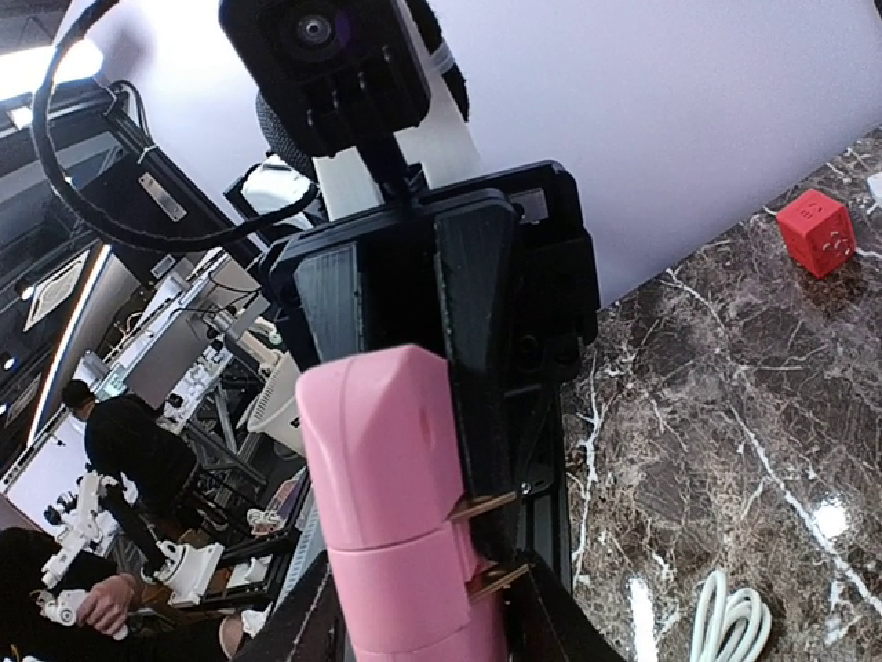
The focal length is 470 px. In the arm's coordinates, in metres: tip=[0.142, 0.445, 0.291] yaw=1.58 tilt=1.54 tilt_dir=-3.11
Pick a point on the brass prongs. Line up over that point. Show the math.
Brass prongs: pixel (485, 509)
Going straight down, the gripper lands: below the image
Gap right in the image ≈ 0.026 m
Gap up in the image ≈ -0.006 m (measured parallel to the ground, though from here the point appears above the landing spot)
Image right, in the arm's axes = (cos(yaw), sin(yaw)) = (cos(1.58), sin(1.58)) = (-0.009, 1.000)
Image up, in the arm's axes = (-sin(yaw), cos(yaw)) = (-1.000, -0.009)
Move = gap right · image right + gap up · image up = 0.026 · (-0.009, 1.000) + (-0.006) · (-1.000, -0.009) = (0.006, 0.026) m
Goal = tip + move = (0.142, 0.445) + (0.006, 0.026) = (0.148, 0.471) m
Length of the move = √(0.006² + 0.026²) = 0.027 m
Lined up already (within 0.02 m)? 0.027 ≥ 0.02, so no
